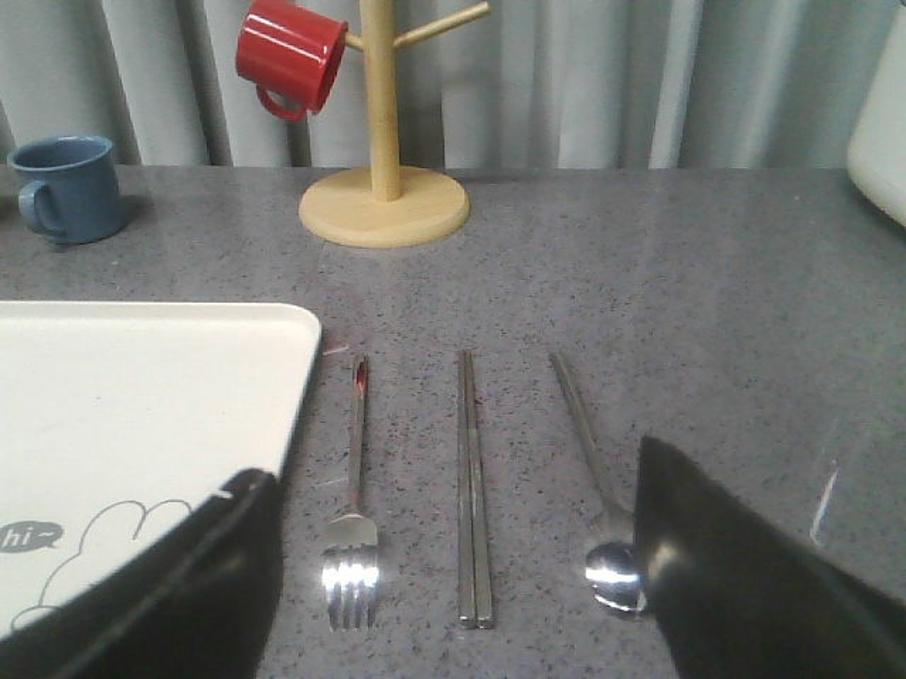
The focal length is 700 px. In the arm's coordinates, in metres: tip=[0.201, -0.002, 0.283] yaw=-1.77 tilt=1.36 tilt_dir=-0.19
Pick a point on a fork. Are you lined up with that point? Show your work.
Fork: at (350, 572)
Where the gripper would land if lowered vertically: below the image
Error right in the image ≈ -0.057 m
Error up in the image ≈ 0.119 m
Image right, in the arm's axes = (cos(yaw), sin(yaw)) = (cos(-1.77), sin(-1.77)) = (-0.198, -0.980)
Image up, in the arm's axes = (-sin(yaw), cos(yaw)) = (0.980, -0.198)
Move = error right × image right + error up × image up = -0.057 × (-0.198, -0.980) + 0.119 × (0.980, -0.198) = (0.128, 0.032) m
Target = tip + move = (0.201, -0.002) + (0.128, 0.032) = (0.329, 0.030) m
Length of the move = √(0.128² + 0.032²) = 0.132 m
Lined up (within 0.02 m)? 0.132 ≥ 0.02, so no
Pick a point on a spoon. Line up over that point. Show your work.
Spoon: at (612, 572)
Where the gripper would land if lowered vertically: below the image
Error right in the image ≈ 0.058 m
Error up in the image ≈ 0.120 m
Image right, in the arm's axes = (cos(yaw), sin(yaw)) = (cos(-1.77), sin(-1.77)) = (-0.198, -0.980)
Image up, in the arm's axes = (-sin(yaw), cos(yaw)) = (0.980, -0.198)
Move = error right × image right + error up × image up = 0.058 × (-0.198, -0.980) + 0.120 × (0.980, -0.198) = (0.106, -0.081) m
Target = tip + move = (0.201, -0.002) + (0.106, -0.081) = (0.307, -0.083) m
Length of the move = √(0.106² + (-0.081)²) = 0.133 m
Already lined up (within 0.02 m)? 0.133 ≥ 0.02, so no
